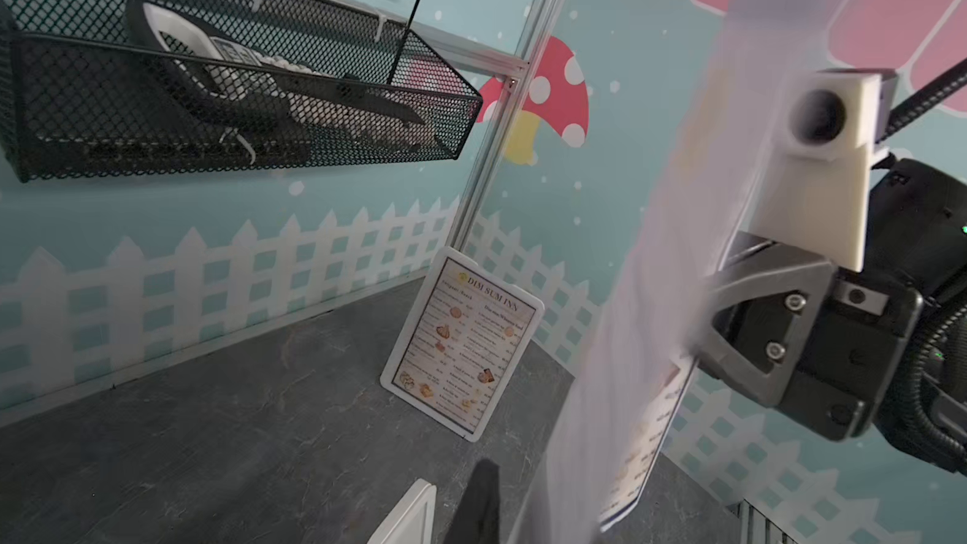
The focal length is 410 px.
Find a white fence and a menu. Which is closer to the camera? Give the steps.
White fence: at (40, 333), depth ~ 40.9 cm
Menu: at (477, 315), depth ~ 56.8 cm
Compare the depths: 40.9 < 56.8
Closer: white fence
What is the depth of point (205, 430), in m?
0.46
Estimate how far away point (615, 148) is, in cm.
74.0
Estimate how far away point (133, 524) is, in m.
0.37
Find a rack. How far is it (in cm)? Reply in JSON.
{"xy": [97, 105], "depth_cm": 22.3}
